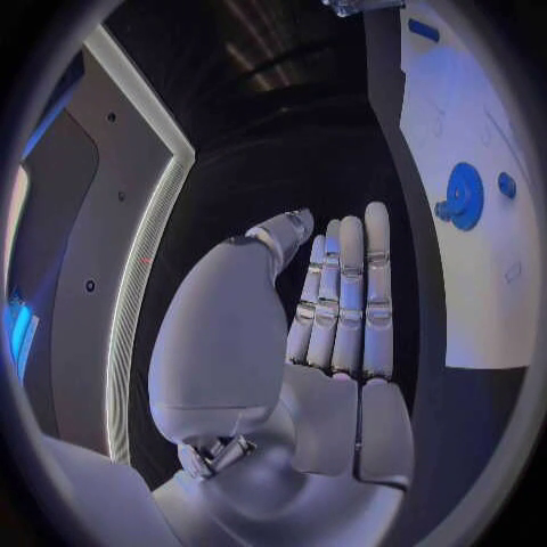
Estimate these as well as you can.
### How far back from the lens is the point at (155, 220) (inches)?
39.8 in

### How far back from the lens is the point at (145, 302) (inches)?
37.7 in

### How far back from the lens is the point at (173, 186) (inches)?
43.3 in

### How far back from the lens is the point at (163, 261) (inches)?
37.9 in

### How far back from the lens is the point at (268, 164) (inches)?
31.1 in

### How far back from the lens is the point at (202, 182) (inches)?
40.1 in

